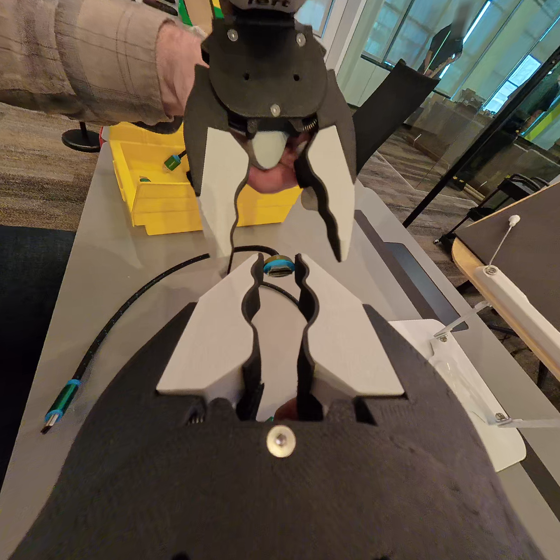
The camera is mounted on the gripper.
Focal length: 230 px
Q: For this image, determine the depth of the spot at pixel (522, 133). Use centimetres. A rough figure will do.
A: 343 cm
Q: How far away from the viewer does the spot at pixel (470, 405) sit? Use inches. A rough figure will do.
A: 14 in
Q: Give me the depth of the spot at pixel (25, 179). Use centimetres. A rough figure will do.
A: 122 cm
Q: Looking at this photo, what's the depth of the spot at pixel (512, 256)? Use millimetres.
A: 292 mm
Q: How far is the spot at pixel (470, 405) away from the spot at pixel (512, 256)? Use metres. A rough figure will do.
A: 0.23 m
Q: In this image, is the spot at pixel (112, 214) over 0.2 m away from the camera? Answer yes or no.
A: yes
